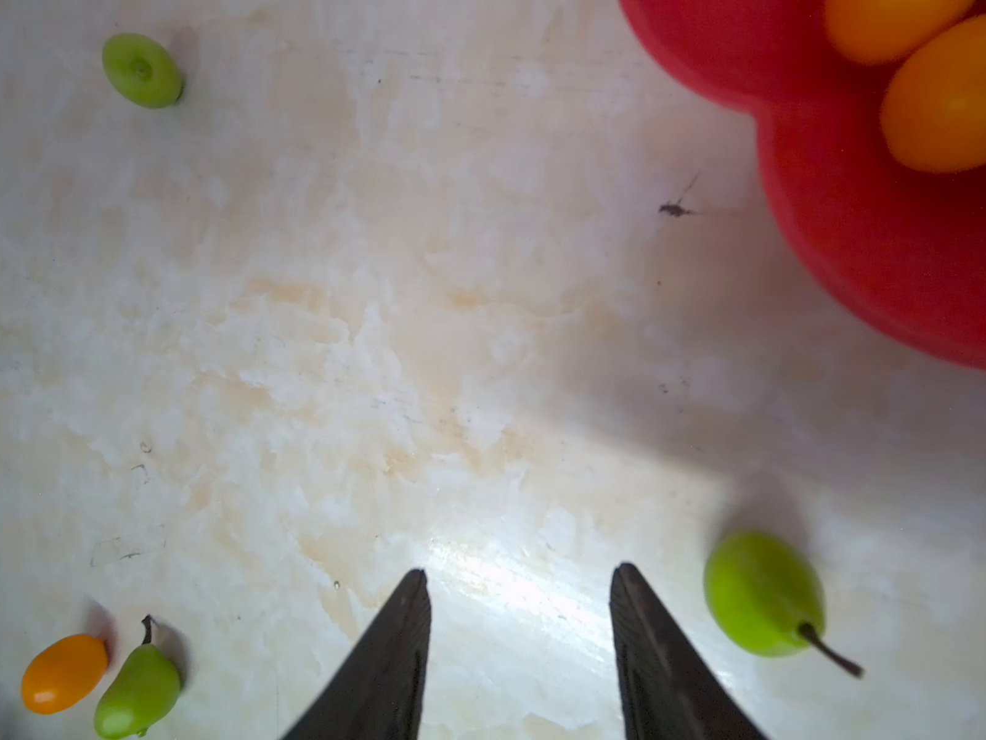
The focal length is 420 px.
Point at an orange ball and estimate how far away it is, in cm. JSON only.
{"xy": [61, 676], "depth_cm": 22.1}
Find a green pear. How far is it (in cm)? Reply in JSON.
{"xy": [138, 700], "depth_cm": 20.3}
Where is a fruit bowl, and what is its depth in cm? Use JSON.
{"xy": [952, 258], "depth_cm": 9.3}
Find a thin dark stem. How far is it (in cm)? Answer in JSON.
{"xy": [808, 633], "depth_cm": 10.2}
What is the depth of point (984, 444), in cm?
11.9
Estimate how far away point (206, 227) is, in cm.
22.1
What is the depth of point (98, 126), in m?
0.252
